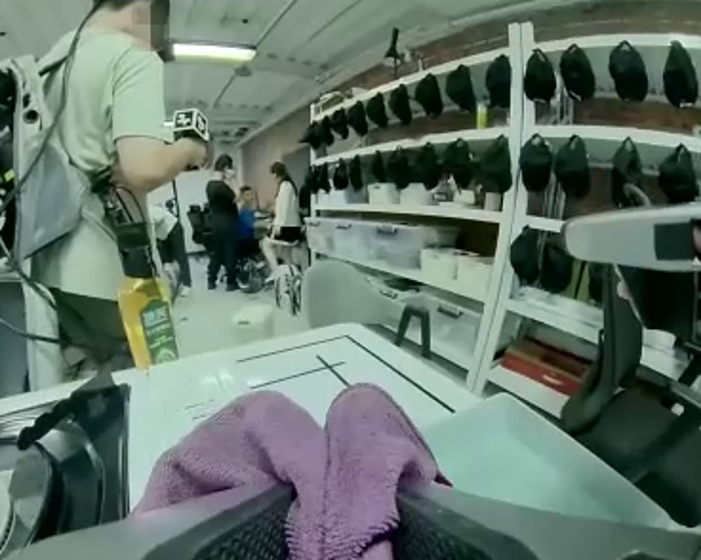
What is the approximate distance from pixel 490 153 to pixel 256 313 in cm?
153.5

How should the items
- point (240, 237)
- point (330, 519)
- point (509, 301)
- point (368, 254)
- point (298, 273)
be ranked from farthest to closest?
point (240, 237) > point (298, 273) > point (368, 254) > point (509, 301) > point (330, 519)

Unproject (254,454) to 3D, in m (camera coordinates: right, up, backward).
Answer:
(-0.034, -0.061, -0.086)

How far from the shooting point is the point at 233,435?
0.304ft

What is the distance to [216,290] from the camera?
11.568 feet

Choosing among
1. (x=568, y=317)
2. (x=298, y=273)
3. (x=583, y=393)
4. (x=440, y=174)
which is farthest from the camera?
(x=298, y=273)

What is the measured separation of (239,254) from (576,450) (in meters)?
3.855

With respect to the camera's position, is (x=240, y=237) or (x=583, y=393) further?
(x=240, y=237)

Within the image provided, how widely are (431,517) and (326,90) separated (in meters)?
4.404

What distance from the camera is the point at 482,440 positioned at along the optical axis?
249 millimetres

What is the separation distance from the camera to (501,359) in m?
1.622

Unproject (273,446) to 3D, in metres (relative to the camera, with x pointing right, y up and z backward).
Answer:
(-0.027, -0.057, -0.086)

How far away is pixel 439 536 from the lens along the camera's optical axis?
0.057 meters

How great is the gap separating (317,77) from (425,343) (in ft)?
13.154

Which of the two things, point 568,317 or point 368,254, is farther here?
point 368,254

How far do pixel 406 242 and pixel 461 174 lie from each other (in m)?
0.594

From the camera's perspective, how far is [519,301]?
1.397 metres

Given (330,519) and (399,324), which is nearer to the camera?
(330,519)

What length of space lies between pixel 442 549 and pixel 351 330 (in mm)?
460

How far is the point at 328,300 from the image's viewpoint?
109.6 cm

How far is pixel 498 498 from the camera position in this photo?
0.612 ft

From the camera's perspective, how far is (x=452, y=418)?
0.781ft

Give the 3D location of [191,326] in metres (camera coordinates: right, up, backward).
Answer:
(-1.479, -0.394, -2.418)
